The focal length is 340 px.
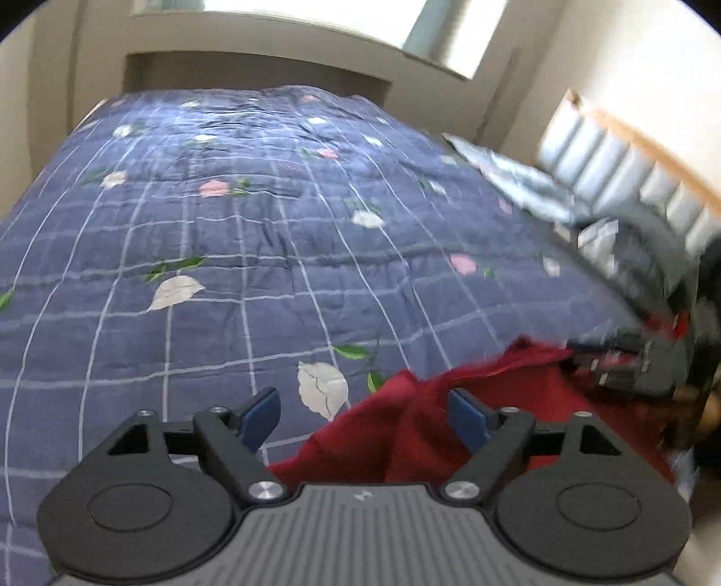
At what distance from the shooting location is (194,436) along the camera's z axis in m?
0.087

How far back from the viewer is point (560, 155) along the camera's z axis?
4.684ft

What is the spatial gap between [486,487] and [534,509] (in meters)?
0.013

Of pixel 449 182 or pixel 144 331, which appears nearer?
pixel 144 331

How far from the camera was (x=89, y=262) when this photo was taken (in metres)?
0.246

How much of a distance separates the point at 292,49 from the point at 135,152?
120.4cm

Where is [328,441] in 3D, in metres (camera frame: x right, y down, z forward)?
(-0.021, 0.074, 0.180)

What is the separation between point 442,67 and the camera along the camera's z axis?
1482 millimetres

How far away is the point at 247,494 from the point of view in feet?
0.191

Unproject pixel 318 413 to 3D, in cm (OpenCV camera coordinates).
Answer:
(-3.4, 7.3, 23.2)

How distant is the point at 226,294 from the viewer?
0.283 m

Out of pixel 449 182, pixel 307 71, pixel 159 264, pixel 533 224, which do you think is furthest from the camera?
pixel 307 71

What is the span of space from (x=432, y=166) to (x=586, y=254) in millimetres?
532

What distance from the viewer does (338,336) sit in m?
0.291

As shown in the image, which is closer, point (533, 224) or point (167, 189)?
point (167, 189)

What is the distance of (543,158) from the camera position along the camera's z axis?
4.994ft

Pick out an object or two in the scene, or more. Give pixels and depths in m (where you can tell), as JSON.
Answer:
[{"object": "light blue patterned cloth", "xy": [523, 185], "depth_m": 1.087}, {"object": "dark red garment", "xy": [425, 430]}, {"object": "grey pillow", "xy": [649, 235]}, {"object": "blue checked quilt", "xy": [271, 235], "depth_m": 0.368}, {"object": "padded headboard", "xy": [631, 171], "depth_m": 1.091}]

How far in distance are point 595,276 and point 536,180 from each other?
0.541 m
